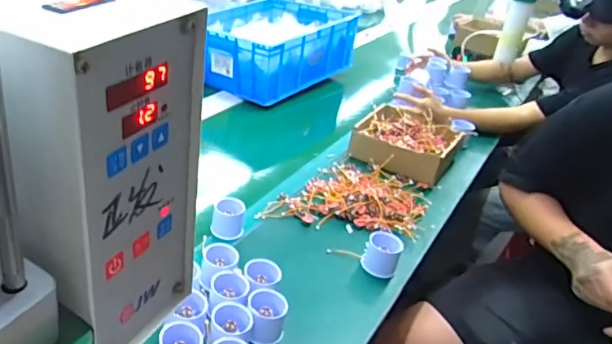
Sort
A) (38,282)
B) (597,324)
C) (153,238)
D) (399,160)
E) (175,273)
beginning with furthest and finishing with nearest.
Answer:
(399,160)
(597,324)
(175,273)
(153,238)
(38,282)

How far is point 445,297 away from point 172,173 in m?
0.956

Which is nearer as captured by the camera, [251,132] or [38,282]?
[38,282]

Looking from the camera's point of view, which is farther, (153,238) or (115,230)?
(153,238)

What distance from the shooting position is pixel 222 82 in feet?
4.353

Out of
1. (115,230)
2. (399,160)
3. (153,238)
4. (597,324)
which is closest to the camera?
(115,230)

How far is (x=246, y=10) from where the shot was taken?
61.62 inches

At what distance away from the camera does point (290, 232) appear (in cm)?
87.0

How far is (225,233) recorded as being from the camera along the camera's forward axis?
0.841 metres

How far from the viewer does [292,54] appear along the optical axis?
131.4 cm

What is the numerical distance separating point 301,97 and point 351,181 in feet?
2.273

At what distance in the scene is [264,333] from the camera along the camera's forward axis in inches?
25.71

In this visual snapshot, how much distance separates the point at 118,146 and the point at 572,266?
930 mm

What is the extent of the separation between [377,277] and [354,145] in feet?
1.174

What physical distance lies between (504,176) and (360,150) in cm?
30.2

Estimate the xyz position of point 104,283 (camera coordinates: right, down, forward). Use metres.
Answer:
(-0.097, 0.054, 0.230)

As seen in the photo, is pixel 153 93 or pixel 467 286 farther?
pixel 467 286

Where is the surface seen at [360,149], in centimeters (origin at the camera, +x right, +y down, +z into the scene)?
(10.8, -5.0, 110.6)

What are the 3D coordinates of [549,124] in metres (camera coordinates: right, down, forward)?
(0.450, -0.094, 1.060)

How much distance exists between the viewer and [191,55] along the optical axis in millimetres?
231

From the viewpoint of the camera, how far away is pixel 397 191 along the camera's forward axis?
1.018 meters

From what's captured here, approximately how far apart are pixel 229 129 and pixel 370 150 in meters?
0.501

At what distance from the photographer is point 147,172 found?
230 mm
